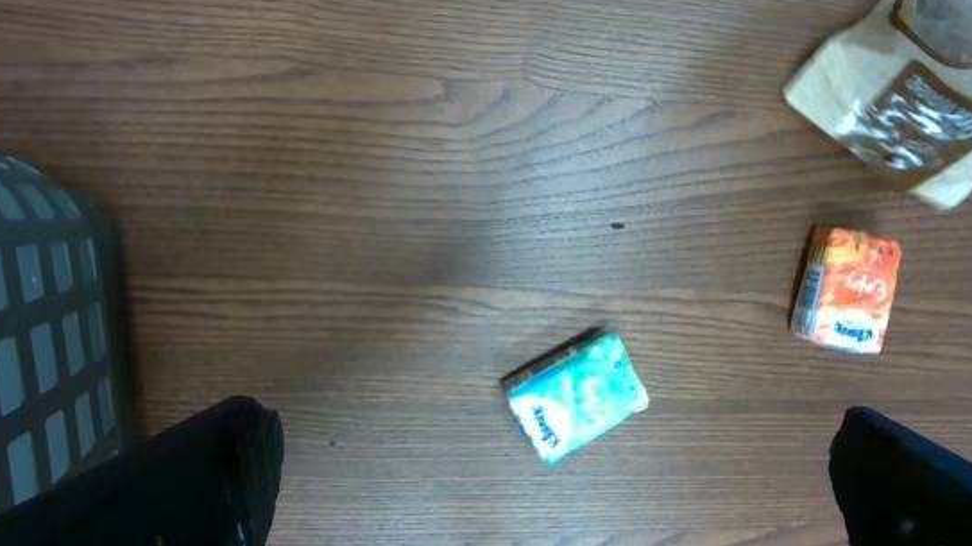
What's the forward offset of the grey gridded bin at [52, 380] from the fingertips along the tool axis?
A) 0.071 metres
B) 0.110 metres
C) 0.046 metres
B
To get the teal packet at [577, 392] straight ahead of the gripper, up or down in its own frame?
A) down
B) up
A
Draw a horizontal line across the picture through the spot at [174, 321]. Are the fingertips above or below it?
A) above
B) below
B
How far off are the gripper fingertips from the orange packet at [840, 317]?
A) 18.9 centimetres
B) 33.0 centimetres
B
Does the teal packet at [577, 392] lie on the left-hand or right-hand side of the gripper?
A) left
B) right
B
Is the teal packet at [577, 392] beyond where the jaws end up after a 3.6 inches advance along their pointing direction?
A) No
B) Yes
B
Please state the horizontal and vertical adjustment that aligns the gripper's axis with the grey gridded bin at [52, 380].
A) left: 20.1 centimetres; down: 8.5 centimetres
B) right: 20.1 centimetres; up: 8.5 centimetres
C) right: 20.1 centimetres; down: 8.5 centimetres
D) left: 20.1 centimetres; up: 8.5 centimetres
A
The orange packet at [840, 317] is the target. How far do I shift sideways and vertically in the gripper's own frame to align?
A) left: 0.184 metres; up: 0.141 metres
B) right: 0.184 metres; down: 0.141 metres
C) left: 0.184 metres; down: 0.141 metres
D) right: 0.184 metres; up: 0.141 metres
B
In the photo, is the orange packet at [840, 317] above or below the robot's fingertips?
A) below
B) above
B
